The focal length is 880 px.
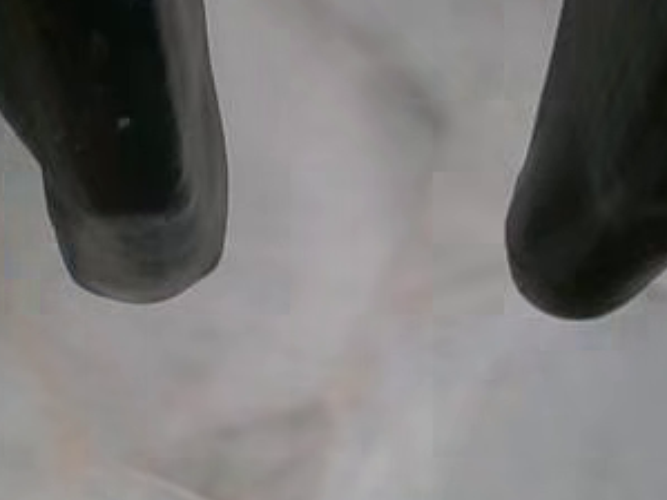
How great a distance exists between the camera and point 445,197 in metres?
0.676

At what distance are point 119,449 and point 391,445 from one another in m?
0.190

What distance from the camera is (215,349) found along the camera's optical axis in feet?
1.981

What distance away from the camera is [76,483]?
56.1 centimetres

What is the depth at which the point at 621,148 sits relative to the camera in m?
0.074

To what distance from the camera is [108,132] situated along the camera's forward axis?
0.063 meters

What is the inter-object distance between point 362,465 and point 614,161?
0.562 metres

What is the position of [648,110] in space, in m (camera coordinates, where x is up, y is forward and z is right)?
(0.011, 0.069, 0.024)

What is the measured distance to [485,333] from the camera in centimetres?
66.1

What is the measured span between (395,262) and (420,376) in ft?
0.280

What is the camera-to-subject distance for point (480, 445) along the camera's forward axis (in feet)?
2.103

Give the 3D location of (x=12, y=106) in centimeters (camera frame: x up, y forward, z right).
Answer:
(1.0, 6.2, -2.3)

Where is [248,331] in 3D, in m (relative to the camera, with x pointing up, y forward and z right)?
(-0.058, 0.613, -0.060)

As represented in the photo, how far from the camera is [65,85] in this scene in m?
0.059

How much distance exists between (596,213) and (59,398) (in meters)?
0.539

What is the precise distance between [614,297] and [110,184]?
0.056 metres

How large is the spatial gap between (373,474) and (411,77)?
0.305 meters

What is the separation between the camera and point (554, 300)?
0.100 meters
